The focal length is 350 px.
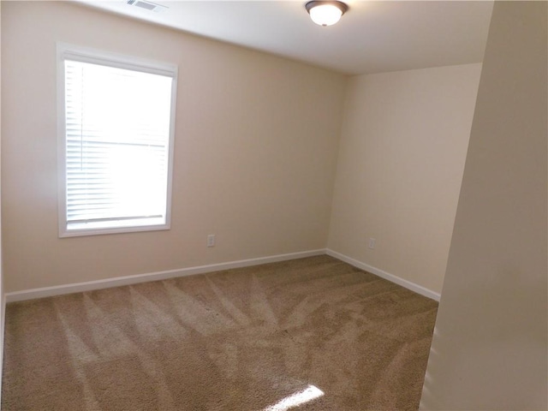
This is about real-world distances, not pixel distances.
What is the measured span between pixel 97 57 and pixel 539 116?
311 cm

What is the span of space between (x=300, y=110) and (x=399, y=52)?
1.28 meters

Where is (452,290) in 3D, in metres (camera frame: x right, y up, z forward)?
(0.42, -0.20, 0.82)

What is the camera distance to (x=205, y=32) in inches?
123

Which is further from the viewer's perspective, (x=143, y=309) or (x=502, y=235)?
(x=143, y=309)

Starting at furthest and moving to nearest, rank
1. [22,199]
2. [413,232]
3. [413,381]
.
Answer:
[413,232] → [22,199] → [413,381]

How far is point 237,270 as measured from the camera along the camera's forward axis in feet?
13.2

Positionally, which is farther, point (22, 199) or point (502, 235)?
point (22, 199)

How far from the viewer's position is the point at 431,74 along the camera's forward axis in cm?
363

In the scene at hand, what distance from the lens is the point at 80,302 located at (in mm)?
2953

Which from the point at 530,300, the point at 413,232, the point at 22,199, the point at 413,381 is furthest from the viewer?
the point at 413,232

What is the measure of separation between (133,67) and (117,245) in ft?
5.25

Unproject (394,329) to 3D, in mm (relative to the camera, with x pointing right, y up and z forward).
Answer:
(1012, -1041, 2961)

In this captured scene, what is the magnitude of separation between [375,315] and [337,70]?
2.81 m

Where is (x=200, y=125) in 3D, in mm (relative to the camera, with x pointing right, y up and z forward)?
(-726, 794, 3490)

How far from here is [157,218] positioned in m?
3.52

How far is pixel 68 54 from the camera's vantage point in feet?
8.99

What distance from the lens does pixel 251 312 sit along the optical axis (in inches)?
120

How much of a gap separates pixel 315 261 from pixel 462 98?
8.08 feet

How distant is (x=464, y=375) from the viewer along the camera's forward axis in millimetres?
800

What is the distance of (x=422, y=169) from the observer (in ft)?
12.4

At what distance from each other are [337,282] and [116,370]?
7.90ft

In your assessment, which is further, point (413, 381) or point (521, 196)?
point (413, 381)
